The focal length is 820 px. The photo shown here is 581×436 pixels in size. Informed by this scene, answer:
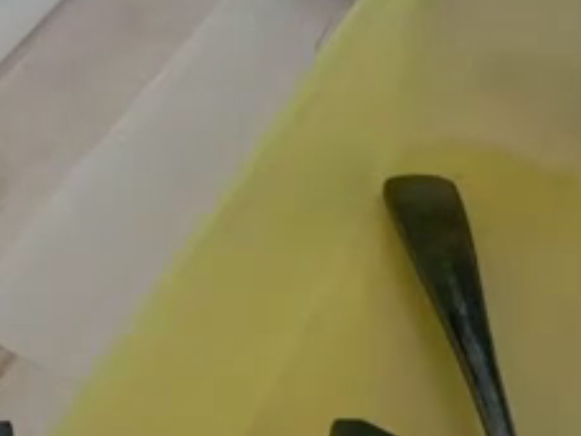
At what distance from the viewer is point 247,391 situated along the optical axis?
19.2 cm

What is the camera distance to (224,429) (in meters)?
0.185

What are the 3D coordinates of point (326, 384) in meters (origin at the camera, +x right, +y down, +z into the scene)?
(0.008, 0.039, 0.197)

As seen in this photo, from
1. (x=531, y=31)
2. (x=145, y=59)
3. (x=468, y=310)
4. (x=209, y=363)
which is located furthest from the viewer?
(x=145, y=59)

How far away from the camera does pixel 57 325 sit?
0.198 metres

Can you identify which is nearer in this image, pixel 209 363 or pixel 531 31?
pixel 209 363

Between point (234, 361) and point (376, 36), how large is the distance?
0.090 meters

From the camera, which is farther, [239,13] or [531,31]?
[239,13]

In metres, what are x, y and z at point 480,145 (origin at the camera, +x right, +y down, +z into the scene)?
(0.052, -0.020, 0.255)

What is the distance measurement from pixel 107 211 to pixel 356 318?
7.2 cm

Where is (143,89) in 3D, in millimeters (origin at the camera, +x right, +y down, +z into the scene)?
(-47, -40, 260)

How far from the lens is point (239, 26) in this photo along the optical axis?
28.5 cm

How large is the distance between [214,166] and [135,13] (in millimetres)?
78

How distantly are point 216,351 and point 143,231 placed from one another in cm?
5.2

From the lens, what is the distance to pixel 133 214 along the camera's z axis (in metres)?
0.225

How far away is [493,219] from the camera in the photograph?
237 millimetres

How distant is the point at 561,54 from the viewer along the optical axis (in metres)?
0.240

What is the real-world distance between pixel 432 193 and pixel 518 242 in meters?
0.025

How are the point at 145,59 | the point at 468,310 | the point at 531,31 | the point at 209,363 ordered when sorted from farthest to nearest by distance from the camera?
the point at 145,59 → the point at 531,31 → the point at 468,310 → the point at 209,363

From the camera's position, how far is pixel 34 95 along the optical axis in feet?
0.834

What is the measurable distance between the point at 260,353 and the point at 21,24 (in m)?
0.153

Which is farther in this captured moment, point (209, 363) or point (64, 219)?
point (64, 219)

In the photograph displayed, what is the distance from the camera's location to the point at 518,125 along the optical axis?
25.5cm
